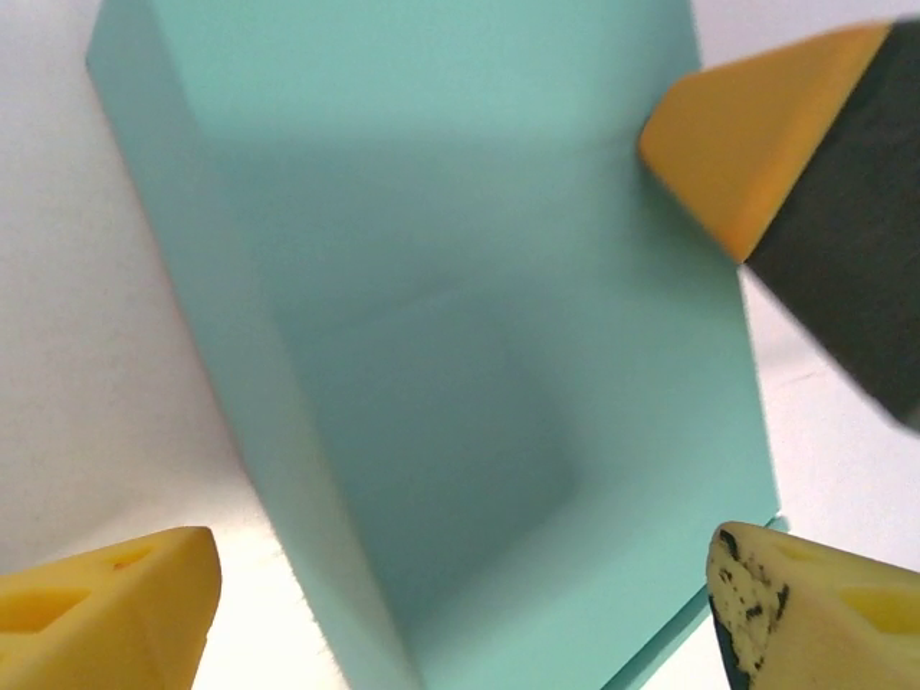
Query: What distance separates the box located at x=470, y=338 from the camera? Answer in cm.
Result: 9.0 cm
Query: Move the end effector until it points at the box — how far in each direction, sideways and vertical? Answer in cm.
Result: 0.0 cm right; 3.3 cm up
